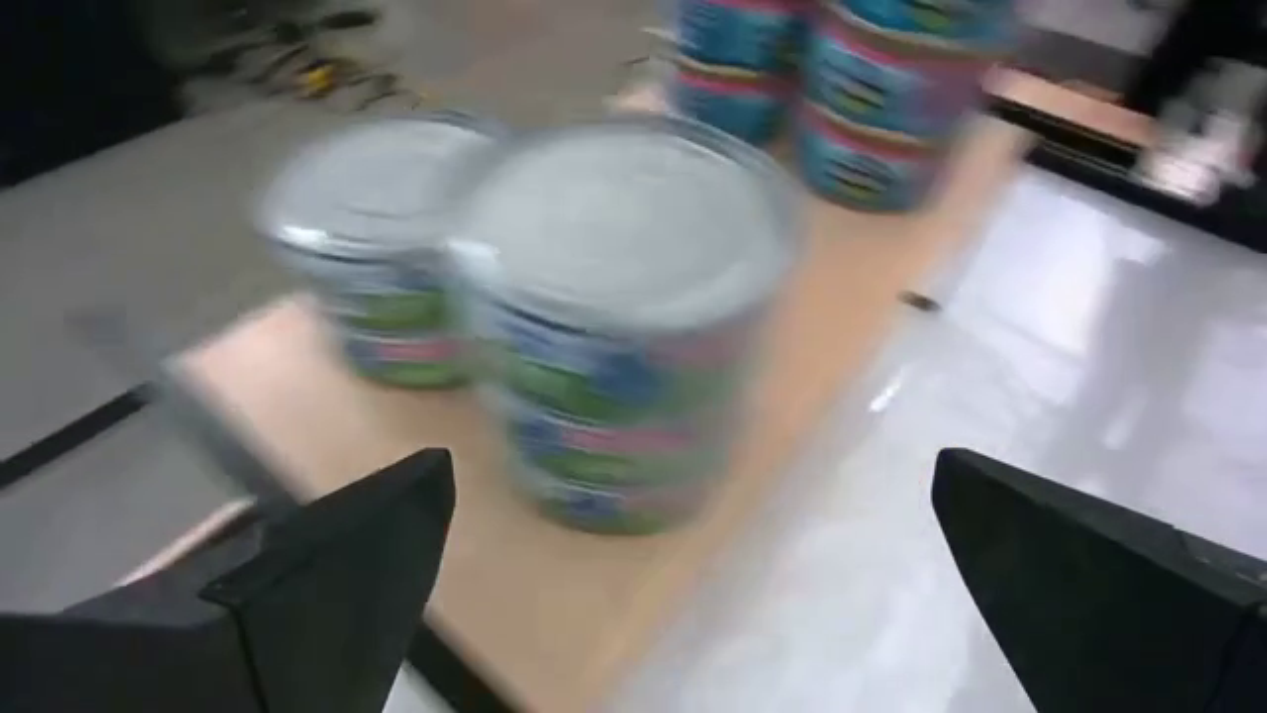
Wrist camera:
- Planning a pinch grasp on the tuna can at (626,240): how wide is it? A rough figure will do. Don't use digits.
- Seventy-two millimetres.
- how long the tuna can at (626,240) is? A rough figure will do. Don't use digits.
- One hundred fourteen millimetres.
